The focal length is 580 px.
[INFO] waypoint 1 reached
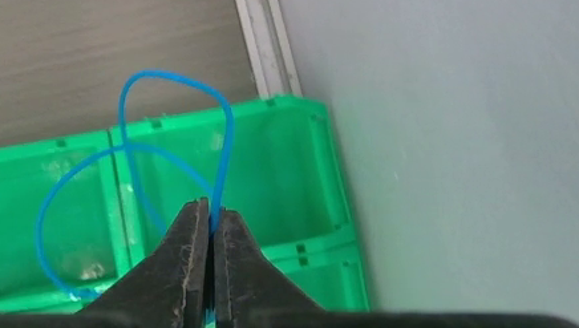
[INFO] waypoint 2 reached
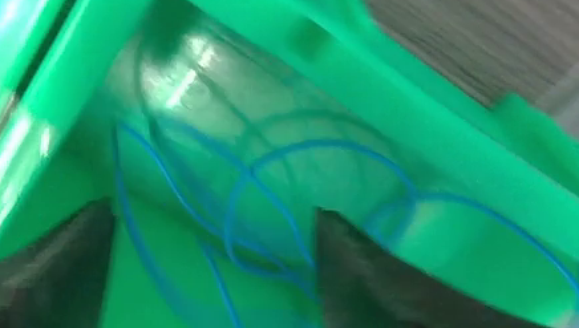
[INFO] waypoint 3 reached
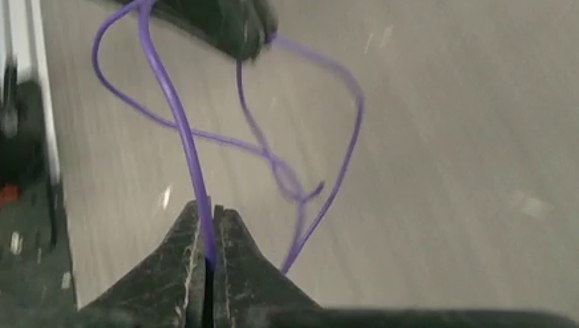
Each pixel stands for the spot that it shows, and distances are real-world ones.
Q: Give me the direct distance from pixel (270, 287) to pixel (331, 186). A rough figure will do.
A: 388 mm.
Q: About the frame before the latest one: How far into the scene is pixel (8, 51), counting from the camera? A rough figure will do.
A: 94 mm.
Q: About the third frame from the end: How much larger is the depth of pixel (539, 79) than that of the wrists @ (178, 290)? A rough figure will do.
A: 147 mm.
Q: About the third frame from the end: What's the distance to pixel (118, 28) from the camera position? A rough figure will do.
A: 515 mm.
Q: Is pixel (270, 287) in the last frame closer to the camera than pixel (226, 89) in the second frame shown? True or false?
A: True.
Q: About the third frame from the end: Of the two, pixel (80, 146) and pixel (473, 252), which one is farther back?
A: Pixel (80, 146).
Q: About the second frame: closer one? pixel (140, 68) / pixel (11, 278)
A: Pixel (11, 278).
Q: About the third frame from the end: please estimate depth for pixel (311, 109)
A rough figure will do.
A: 474 mm.
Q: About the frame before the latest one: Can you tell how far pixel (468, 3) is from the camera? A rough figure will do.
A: 175 mm.
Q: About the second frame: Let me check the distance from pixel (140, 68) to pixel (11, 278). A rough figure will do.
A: 107 mm.
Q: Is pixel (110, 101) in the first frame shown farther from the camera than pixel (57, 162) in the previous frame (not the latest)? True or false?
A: True.
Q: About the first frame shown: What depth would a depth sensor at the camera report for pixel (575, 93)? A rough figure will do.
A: 219 mm.
